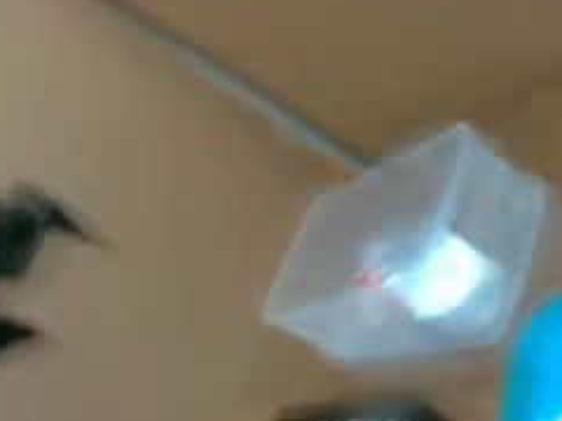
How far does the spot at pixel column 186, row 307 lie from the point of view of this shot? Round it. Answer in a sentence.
The spot at pixel column 186, row 307 appears at a camera distance of 110 cm.
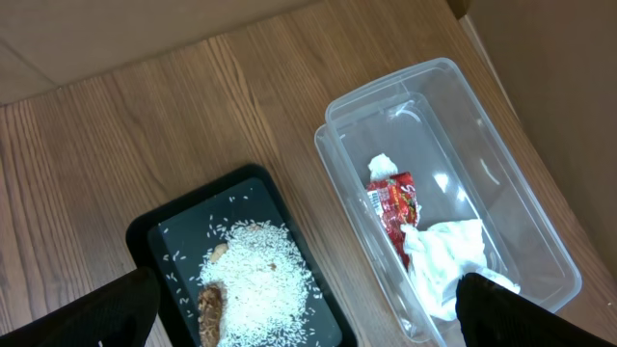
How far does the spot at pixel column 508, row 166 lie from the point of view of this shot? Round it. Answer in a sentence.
The spot at pixel column 508, row 166 appears at a camera distance of 38 cm.
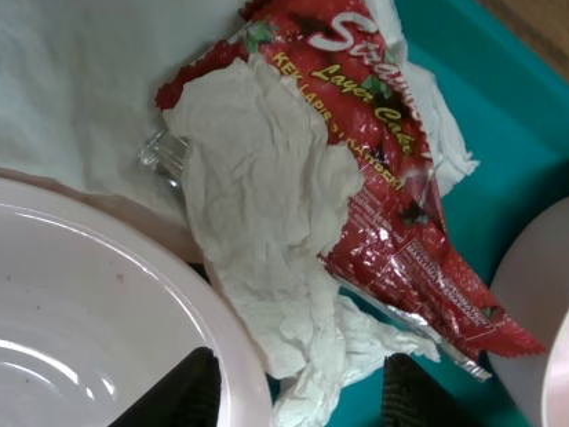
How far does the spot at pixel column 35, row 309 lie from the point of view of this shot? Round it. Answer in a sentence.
The spot at pixel column 35, row 309 appears at a camera distance of 13 cm.
